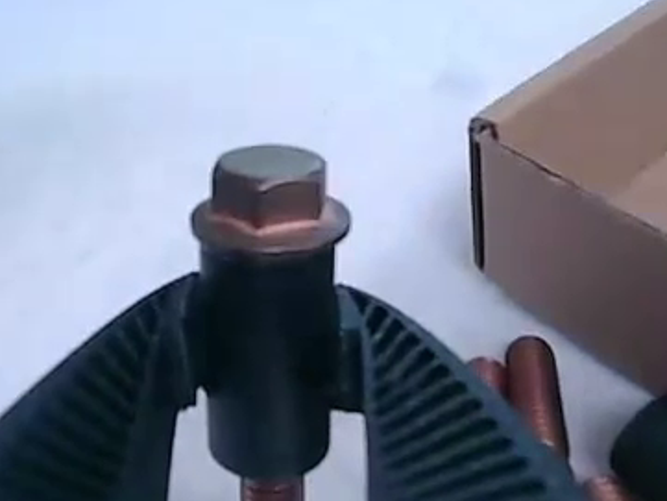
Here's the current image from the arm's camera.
Tell me how far into the scene the bolt at (268, 200) sits, measured from the camera. Give it in inches. Tell me briefly.
The bolt at (268, 200) sits about 4.6 inches away.
Which one is closer to the lens, the spot at (464, 39) or the black sleeve at (265, 374), in this image? Tell me briefly.
That would be the black sleeve at (265, 374).
camera to the spot at (538, 246) distance pls
Give it in inches. Tell me briefly.
I'd say 8.3 inches.
Next: the spot at (143, 481) or the spot at (170, 232), which is closer to the camera? Tell me briefly.
The spot at (143, 481) is closer to the camera.
Which is closer to the camera if you compare the spot at (194, 63) and the spot at (606, 487)? Tell me briefly.
It's the spot at (606, 487).
camera to the spot at (200, 352) distance pls
Give it in inches. Tell me briefly.
Approximately 5.0 inches.
Tell me the distance between the spot at (170, 232) and the bolt at (268, 200). Give it in inches. Tell me briefly.
Roughly 6.1 inches.
